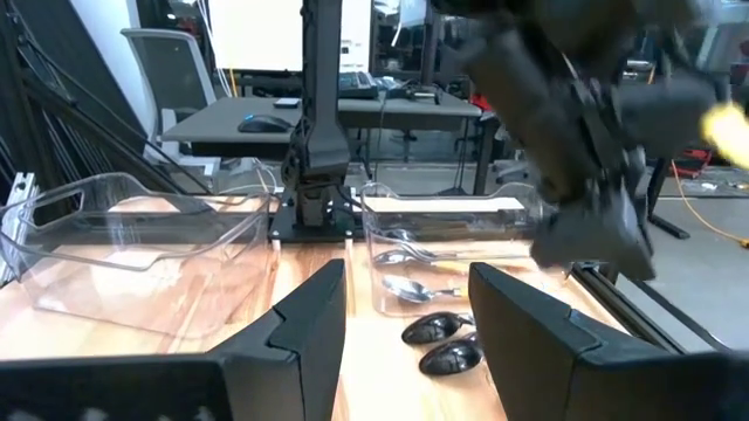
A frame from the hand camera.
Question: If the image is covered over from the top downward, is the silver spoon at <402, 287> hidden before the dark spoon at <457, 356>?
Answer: Yes

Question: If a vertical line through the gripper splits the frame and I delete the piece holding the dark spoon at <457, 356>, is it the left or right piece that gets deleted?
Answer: Right

